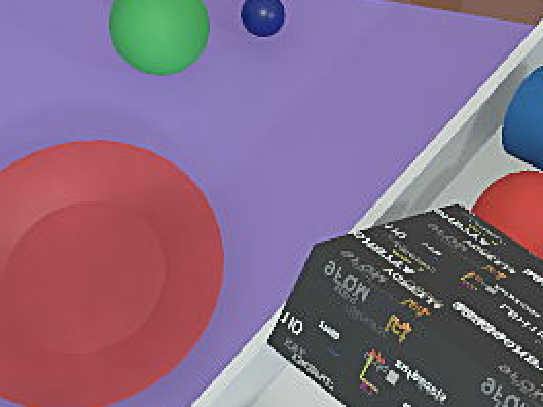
- the ball at <262, 15> distance from the plate at <79, 276>: 21.3 cm
- the ball at <262, 15> depth: 74.6 cm
- the spot at <33, 257> behind the spot at <410, 301> (depth): 22.7 cm
- nearer to lens (the spot at <367, 262> / the plate at <79, 276>): the spot at <367, 262>
- viewer distance to the spot at <91, 97>: 76.5 cm
